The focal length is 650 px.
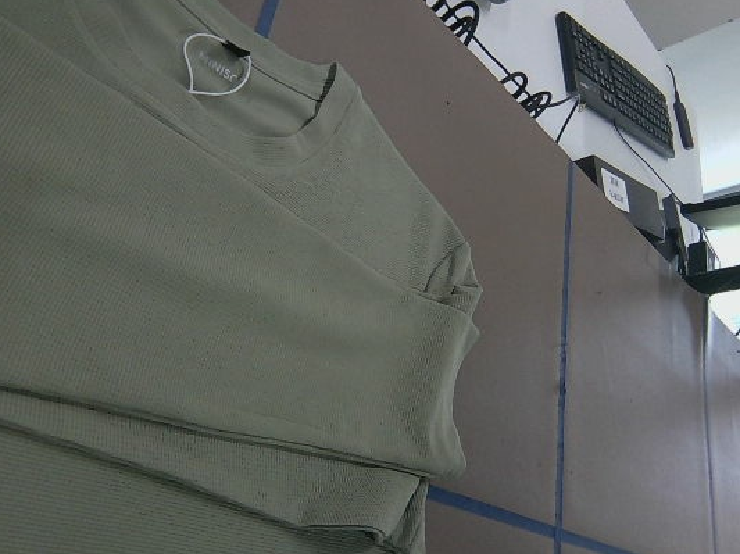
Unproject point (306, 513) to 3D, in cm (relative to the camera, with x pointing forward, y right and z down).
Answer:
(35.8, -3.6, 13.2)

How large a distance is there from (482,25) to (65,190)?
68.9 centimetres

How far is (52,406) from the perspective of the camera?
0.888 ft

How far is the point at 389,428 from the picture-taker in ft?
1.39

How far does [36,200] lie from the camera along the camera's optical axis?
287 millimetres

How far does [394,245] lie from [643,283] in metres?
0.49

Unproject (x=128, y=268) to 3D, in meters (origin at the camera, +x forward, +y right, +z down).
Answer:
(0.311, -0.117, -0.004)

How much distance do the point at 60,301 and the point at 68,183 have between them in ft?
0.19

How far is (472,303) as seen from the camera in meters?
0.51

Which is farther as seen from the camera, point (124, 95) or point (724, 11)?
point (724, 11)

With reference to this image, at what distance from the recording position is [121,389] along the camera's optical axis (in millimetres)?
291

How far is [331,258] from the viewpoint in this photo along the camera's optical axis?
0.42 metres

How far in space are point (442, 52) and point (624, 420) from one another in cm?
43.1

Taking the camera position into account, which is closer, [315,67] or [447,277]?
[315,67]

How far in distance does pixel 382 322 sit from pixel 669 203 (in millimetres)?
871

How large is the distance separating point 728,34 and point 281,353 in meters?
2.19

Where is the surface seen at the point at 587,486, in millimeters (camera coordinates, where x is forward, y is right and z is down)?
(613, 207, 199)

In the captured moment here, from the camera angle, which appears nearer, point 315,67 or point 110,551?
point 110,551

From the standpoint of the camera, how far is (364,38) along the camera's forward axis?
494mm

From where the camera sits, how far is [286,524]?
13.69 inches

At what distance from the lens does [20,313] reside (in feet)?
0.88

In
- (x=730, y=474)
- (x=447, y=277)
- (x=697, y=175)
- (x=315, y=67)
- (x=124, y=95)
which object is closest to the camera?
(x=124, y=95)

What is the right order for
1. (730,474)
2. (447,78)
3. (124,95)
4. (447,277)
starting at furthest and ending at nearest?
(730,474) > (447,78) > (447,277) > (124,95)
